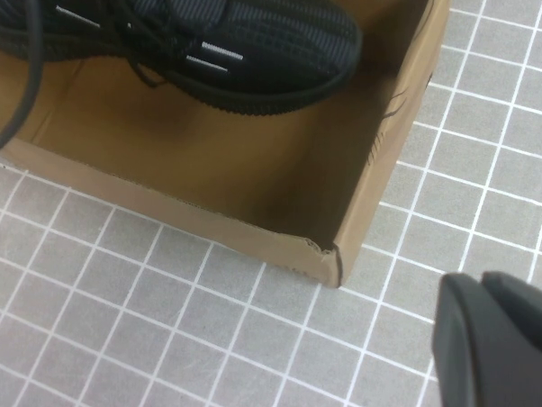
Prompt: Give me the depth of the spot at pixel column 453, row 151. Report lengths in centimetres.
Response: 45.6

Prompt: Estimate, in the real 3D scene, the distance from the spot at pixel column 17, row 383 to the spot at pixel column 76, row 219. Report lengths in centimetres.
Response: 14.1

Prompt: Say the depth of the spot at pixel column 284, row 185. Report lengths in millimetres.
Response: 462

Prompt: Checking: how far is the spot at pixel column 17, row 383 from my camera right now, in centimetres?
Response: 43.6

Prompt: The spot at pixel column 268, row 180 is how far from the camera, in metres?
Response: 0.466

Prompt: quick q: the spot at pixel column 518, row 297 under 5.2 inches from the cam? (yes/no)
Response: yes

